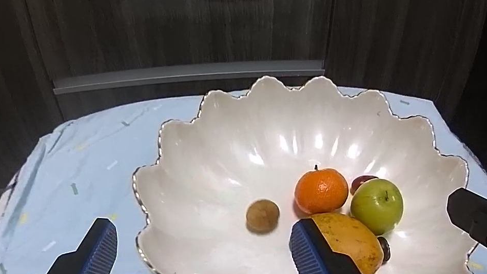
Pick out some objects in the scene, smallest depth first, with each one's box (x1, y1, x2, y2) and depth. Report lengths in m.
1. green apple: [350, 178, 403, 236], 0.221 m
2. small brown longan: [246, 199, 280, 233], 0.253 m

